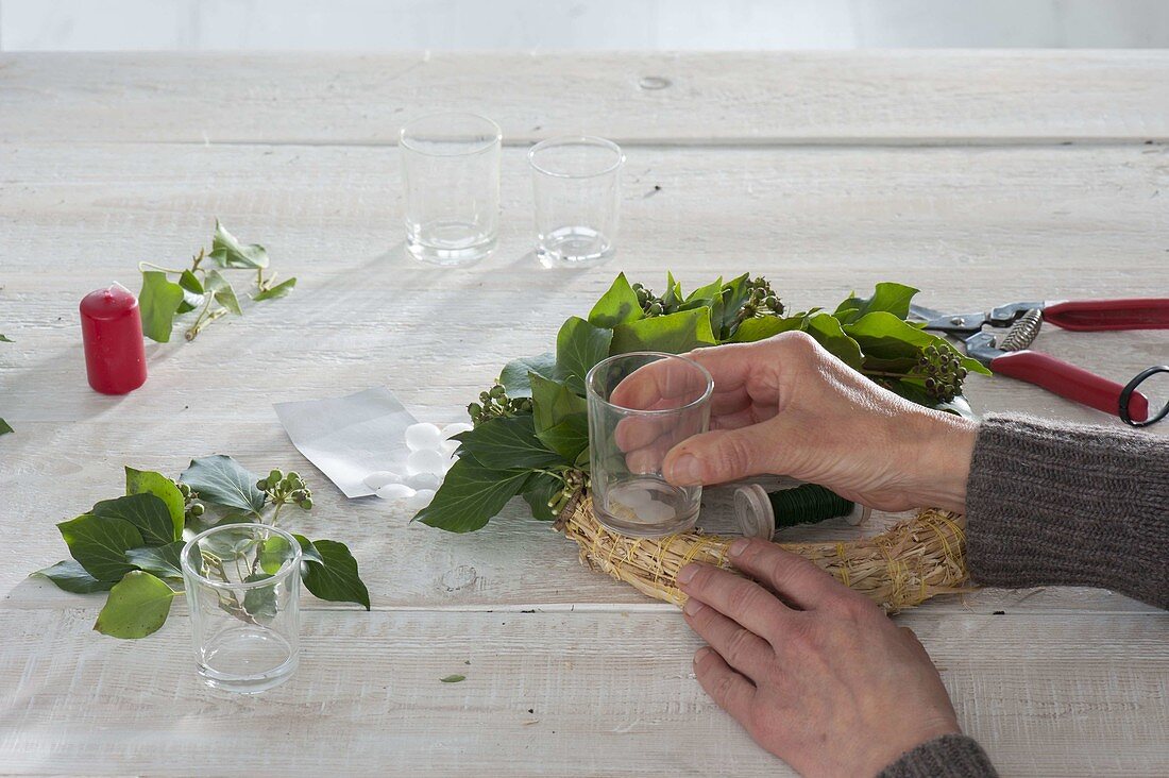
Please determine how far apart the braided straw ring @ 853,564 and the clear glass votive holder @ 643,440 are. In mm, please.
They're about 117 millimeters apart.
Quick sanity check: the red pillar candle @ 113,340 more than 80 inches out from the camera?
no
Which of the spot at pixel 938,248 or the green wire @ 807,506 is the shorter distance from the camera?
It looks like the green wire @ 807,506 is nearer.
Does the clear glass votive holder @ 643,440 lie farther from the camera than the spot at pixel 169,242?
no
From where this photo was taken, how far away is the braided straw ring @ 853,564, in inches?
Looks like 36.5 inches.
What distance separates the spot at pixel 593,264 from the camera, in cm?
Roughly 124.9 centimeters from the viewpoint.
